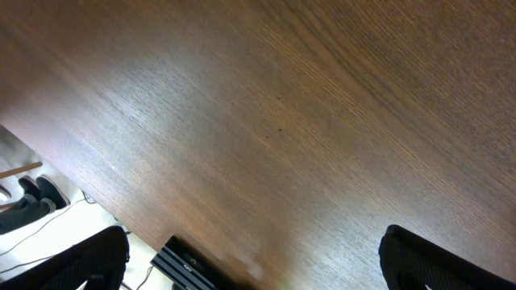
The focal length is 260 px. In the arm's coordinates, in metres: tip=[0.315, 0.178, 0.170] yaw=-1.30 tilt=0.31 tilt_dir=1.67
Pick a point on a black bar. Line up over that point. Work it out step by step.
Black bar: at (189, 264)
Spot straight below the gripper: (314, 112)
Gap right in the image ≈ -0.155 m
Gap up in the image ≈ -0.242 m
Image right, in the arm's axes = (cos(yaw), sin(yaw)) = (cos(-1.30), sin(-1.30)) = (0.267, -0.964)
Image up, in the arm's axes = (-sin(yaw), cos(yaw)) = (0.964, 0.267)
Move = gap right × image right + gap up × image up = -0.155 × (0.267, -0.964) + (-0.242) × (0.964, 0.267) = (-0.275, 0.085) m
Target = tip + move = (0.315, 0.178) + (-0.275, 0.085) = (0.040, 0.263) m
Distance to move = √((-0.275)² + 0.085²) = 0.288 m
Lined up to begin with (within 0.02 m)? 0.288 ≥ 0.02, so no
